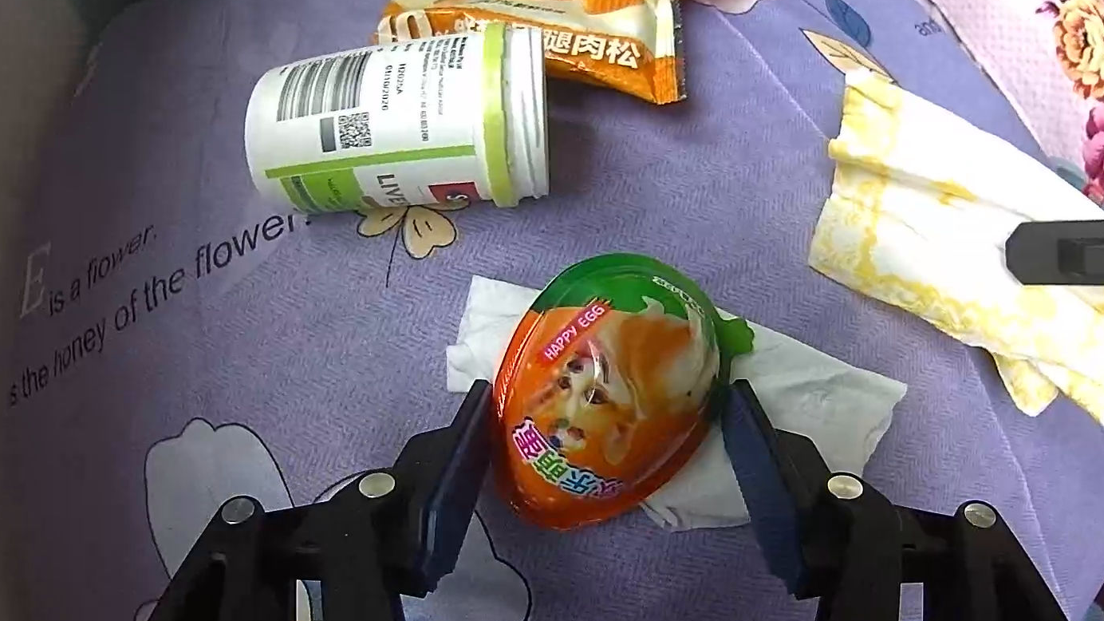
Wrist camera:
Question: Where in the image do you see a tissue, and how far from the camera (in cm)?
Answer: (813, 414), 12 cm

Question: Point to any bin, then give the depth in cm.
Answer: No bin in view, so I can't say.

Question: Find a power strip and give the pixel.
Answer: No power strip in view, so I can't say.

